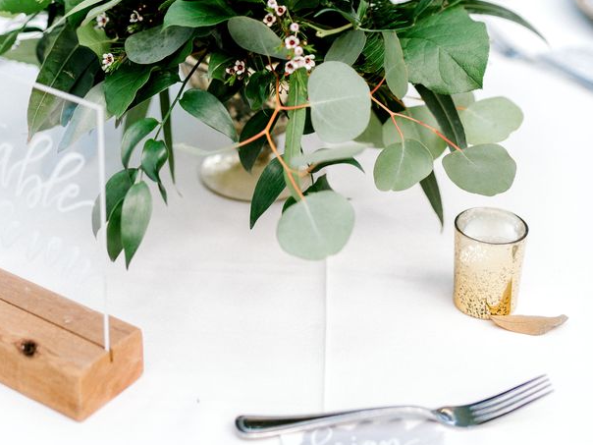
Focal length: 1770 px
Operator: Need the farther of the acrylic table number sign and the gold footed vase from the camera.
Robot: the gold footed vase
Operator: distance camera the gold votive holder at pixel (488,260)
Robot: ~111.8 cm
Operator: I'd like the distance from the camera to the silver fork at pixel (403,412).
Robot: ~104.2 cm
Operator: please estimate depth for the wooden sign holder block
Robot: ~105.3 cm
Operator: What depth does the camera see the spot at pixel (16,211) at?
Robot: ~110.4 cm
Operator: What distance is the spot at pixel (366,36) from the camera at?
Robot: ~114.5 cm
